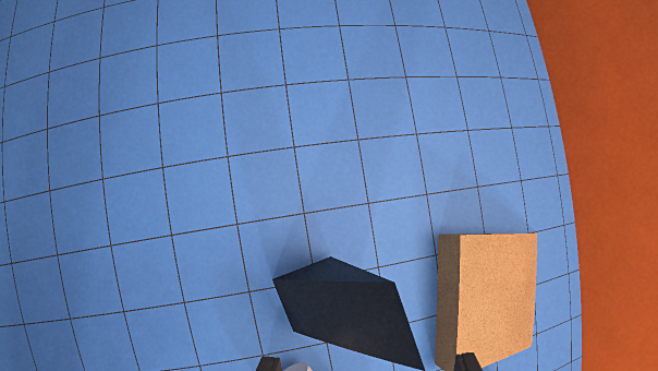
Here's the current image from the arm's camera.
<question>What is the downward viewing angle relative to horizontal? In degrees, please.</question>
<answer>About 78°</answer>
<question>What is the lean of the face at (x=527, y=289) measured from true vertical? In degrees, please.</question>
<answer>About 71°</answer>
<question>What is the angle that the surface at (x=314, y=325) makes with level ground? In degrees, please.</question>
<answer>About 71°</answer>
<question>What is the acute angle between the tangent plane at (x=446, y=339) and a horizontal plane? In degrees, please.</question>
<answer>About 90°</answer>
